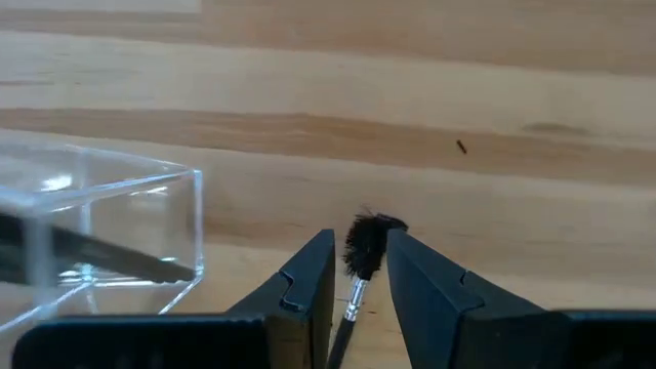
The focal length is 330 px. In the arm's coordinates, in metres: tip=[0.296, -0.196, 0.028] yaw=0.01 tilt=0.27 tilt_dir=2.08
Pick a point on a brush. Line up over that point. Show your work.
Brush: pixel (365, 246)
Spot straight below the gripper: (369, 218)
Error right in the picture ≈ -0.001 m
Error up in the picture ≈ -0.012 m
Picture right, in the arm's axes = (cos(yaw), sin(yaw)) = (cos(0.01), sin(0.01)) = (1.000, 0.010)
Picture up, in the arm's axes = (-sin(yaw), cos(yaw)) = (-0.010, 1.000)
Move = error right * picture right + error up * picture up = -0.001 * (1.000, 0.010) + (-0.012) * (-0.010, 1.000) = (-0.001, -0.012) m
New position = tip + move = (0.296, -0.196) + (-0.001, -0.012) = (0.295, -0.208) m
Distance to move = sqrt((-0.001)^2 + (-0.012)^2) = 0.012 m
Lined up already (within 0.02 m)? 0.012 < 0.02, so yes
